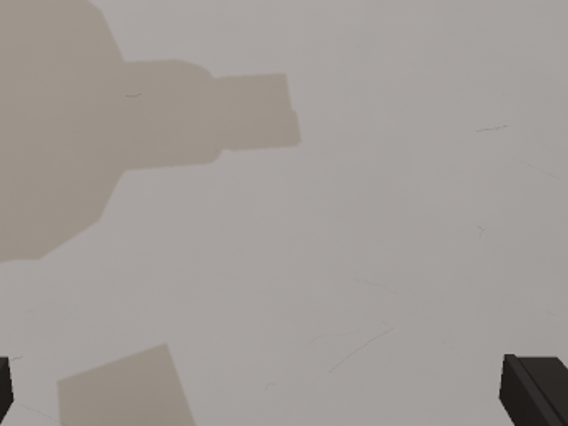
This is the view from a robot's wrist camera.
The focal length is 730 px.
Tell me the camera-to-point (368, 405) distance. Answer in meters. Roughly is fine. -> It's roughly 0.25 metres from the lens.
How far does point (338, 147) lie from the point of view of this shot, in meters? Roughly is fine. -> Roughly 0.28 metres from the viewpoint.
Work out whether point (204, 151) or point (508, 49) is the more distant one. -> My answer is point (508, 49).
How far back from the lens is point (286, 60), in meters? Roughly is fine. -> 0.29 metres or so.
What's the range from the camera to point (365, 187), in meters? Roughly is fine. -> I'd estimate 0.28 metres.
